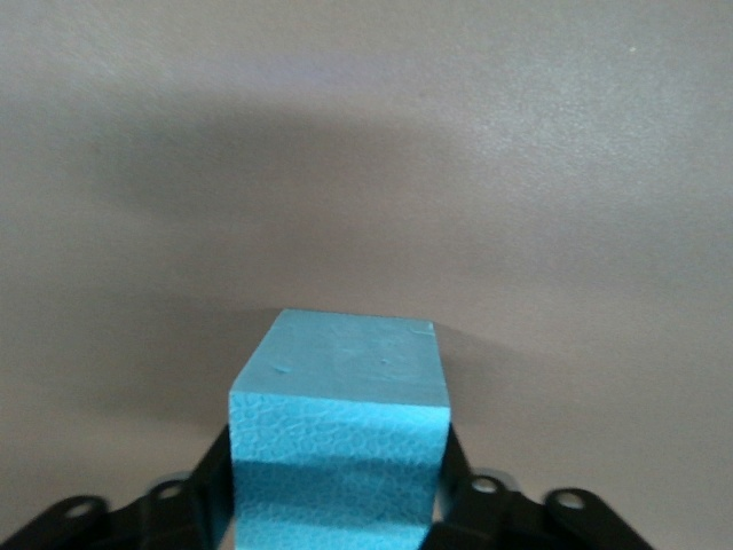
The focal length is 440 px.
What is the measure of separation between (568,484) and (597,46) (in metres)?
0.175

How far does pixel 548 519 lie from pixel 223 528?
0.296ft

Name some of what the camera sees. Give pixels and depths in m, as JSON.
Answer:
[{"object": "light blue block", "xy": [340, 430], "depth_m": 0.116}]

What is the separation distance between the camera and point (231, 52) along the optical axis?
0.148 meters

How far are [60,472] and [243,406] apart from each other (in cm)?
15.3

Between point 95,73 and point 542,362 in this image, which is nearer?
point 95,73

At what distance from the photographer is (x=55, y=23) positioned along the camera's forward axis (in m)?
0.147

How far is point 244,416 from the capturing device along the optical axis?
0.116m

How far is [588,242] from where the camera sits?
0.162 metres

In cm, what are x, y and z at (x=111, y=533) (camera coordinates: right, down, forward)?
(-6.0, 6.0, 10.2)

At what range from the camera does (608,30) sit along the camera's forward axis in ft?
0.463

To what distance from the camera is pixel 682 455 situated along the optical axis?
0.188 metres

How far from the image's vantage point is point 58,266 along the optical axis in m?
0.174

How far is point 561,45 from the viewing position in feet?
0.470

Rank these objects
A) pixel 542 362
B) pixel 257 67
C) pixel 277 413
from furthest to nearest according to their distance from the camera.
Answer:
pixel 542 362
pixel 257 67
pixel 277 413

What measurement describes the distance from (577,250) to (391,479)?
0.106 metres

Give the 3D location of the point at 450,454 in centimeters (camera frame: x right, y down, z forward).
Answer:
(2.4, 5.2, 12.9)

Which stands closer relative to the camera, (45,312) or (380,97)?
(380,97)
